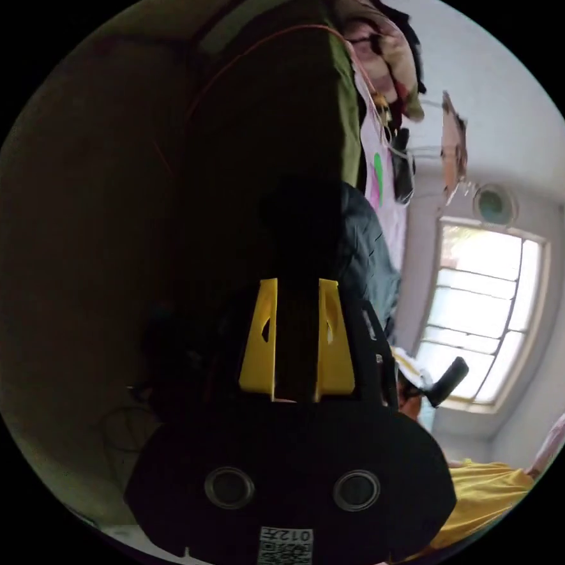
**Question:** What's the camera's distance to the point at 401,141, in metres? Answer in a sentence.
**Answer:** In this image, the depth of the point at 401,141 is roughly 0.725 metres.

**Question:** From where the camera is, is the point at 351,366 the more distant one compared to the point at 292,126?
**Answer:** No.

**Question:** What is the distance between the camera and the point at 351,150, in metres? Answer in a sentence.
**Answer:** In camera coordinates, the point at 351,150 has a depth of 0.269 metres.

**Question:** So how far away from us is the point at 339,138 in this picture, in metres? Answer in a sentence.
**Answer:** From the viewpoint of this photo, the point at 339,138 is 0.243 metres away.

**Question:** Is the point at 315,123 less than 0.2 metres from the camera?
**Answer:** No.

**Question:** Compute the depth of the point at 324,158 in camera coordinates. Use metres. Answer in a sentence.
**Answer:** The point at 324,158 appears at a camera distance of 0.262 metres.

